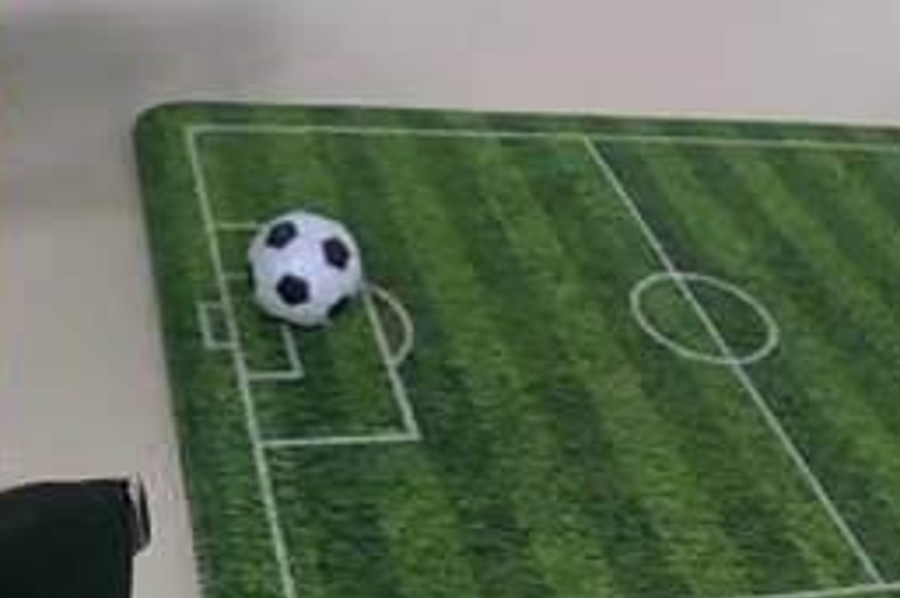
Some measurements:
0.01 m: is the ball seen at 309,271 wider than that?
yes

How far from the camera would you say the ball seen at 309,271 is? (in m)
0.27

